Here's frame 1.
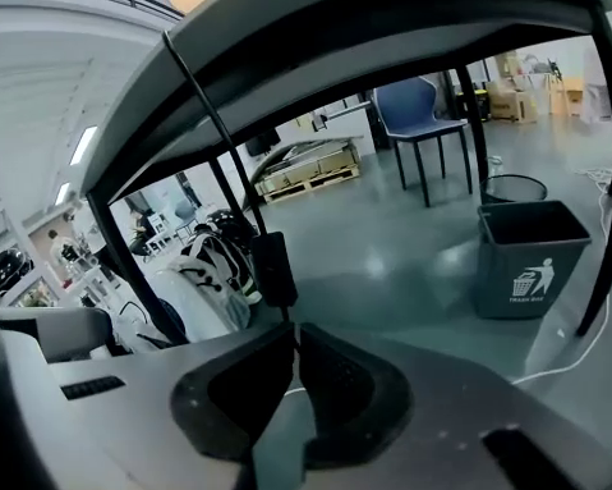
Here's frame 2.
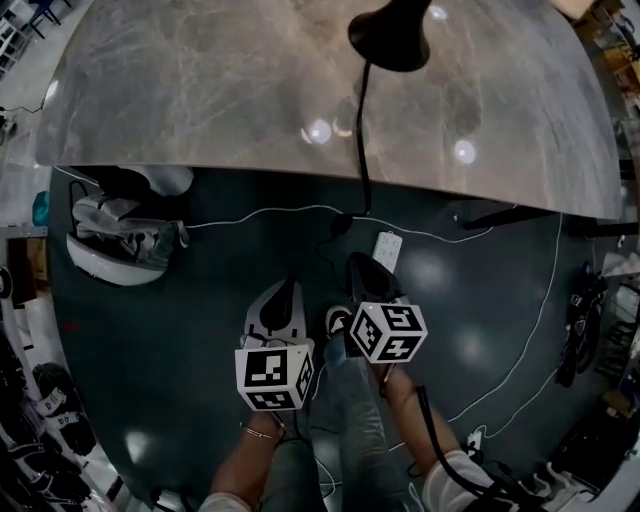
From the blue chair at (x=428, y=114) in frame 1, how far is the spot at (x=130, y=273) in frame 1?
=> 1671mm.
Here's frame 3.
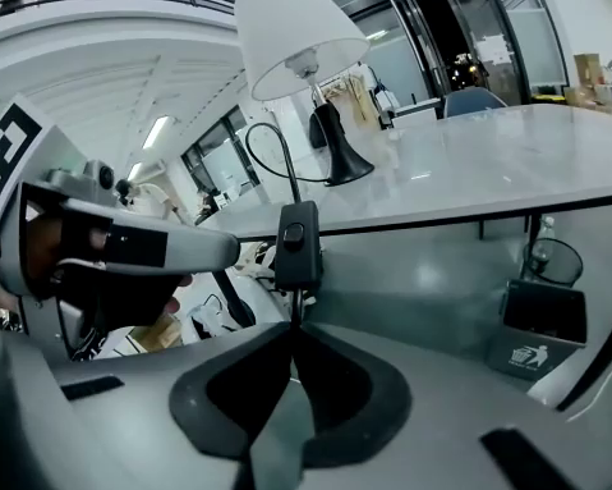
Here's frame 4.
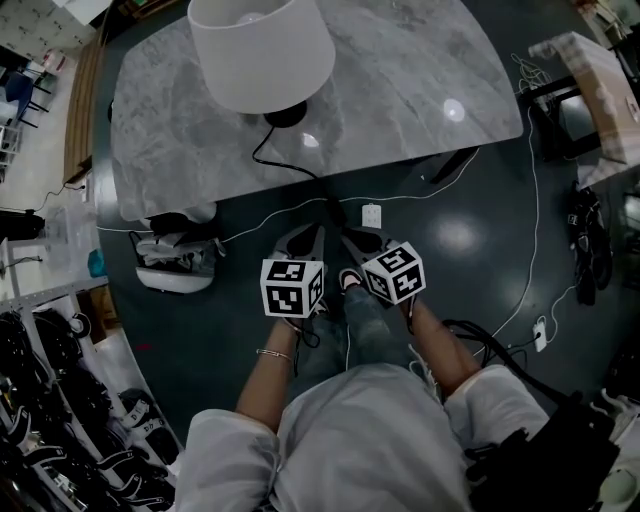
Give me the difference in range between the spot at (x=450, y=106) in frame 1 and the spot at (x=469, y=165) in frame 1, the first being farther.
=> 1559mm.
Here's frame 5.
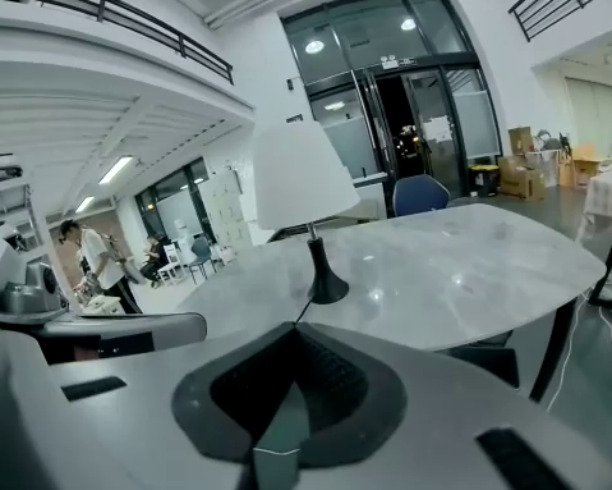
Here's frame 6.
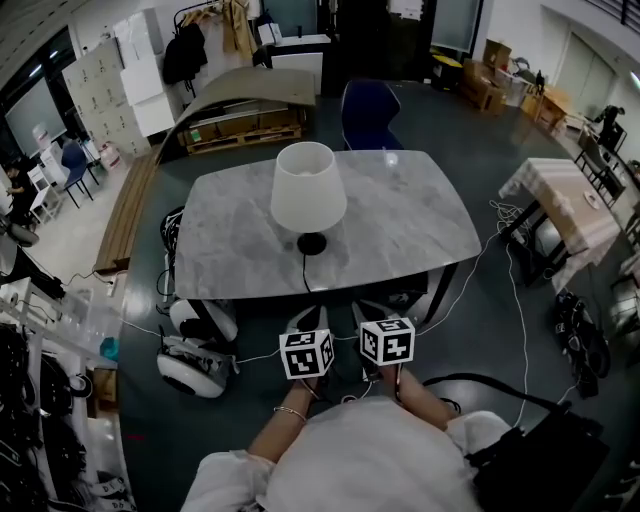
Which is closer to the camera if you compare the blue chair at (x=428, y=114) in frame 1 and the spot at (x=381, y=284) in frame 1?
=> The spot at (x=381, y=284) in frame 1.
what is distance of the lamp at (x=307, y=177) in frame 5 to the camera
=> 306mm.
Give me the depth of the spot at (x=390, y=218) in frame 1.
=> 1094mm.
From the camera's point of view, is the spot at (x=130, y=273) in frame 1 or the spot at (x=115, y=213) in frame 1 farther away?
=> The spot at (x=115, y=213) in frame 1.
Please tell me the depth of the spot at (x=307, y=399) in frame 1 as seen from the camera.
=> 494mm.
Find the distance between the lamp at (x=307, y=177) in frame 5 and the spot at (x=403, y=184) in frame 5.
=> 1362mm.
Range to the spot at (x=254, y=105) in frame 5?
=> 3023mm.
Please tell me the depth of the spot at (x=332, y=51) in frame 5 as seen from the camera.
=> 2590mm.
